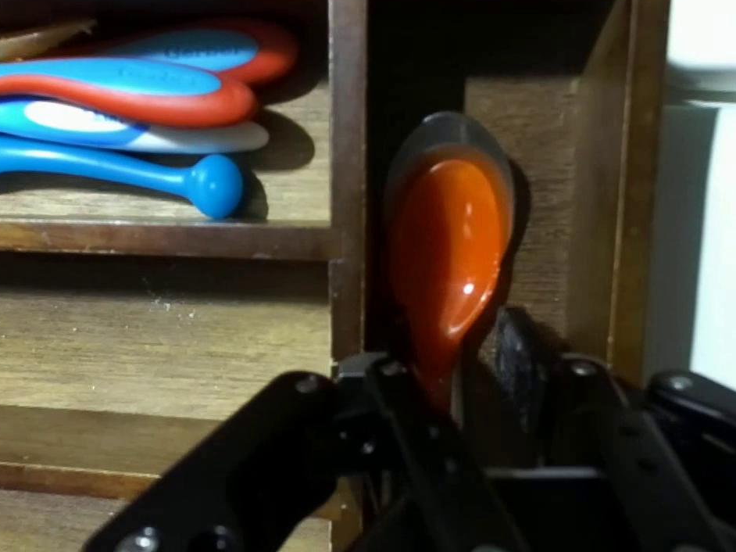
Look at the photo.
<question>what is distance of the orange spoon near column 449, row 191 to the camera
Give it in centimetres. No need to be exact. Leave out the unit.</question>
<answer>17</answer>
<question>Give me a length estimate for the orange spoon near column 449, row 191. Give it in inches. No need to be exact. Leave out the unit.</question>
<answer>4</answer>
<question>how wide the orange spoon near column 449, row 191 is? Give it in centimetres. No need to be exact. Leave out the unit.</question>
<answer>3</answer>
